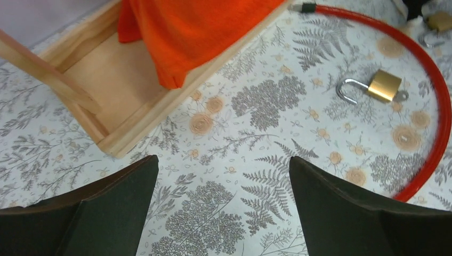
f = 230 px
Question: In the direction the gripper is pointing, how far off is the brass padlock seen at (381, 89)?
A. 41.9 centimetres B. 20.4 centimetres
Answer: B

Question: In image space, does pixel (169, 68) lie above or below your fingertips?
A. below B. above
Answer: B

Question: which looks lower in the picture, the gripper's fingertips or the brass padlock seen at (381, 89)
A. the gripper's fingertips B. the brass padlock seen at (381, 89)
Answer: A

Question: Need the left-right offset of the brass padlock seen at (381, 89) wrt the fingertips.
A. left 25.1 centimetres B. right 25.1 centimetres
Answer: B

